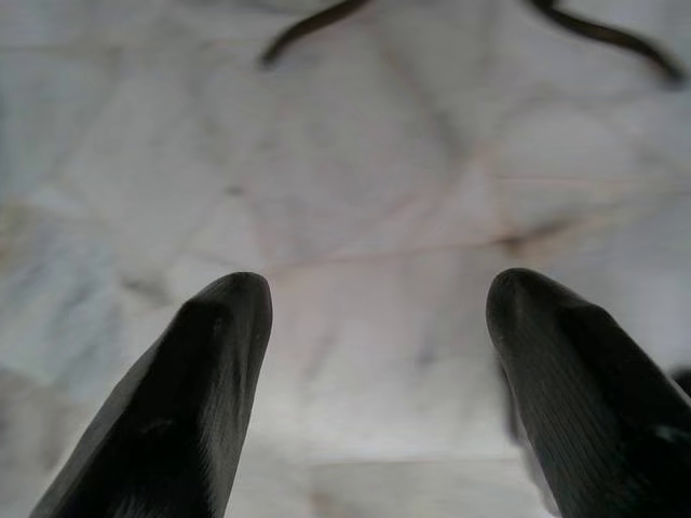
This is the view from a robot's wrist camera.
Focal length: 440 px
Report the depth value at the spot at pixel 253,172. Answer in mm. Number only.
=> 816
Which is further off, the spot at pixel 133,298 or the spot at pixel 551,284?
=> spot at pixel 133,298
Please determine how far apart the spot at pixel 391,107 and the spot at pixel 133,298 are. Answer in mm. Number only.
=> 603
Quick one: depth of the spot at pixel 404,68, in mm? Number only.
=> 807
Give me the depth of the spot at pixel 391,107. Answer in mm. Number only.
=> 804
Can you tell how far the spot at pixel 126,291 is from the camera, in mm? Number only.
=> 833
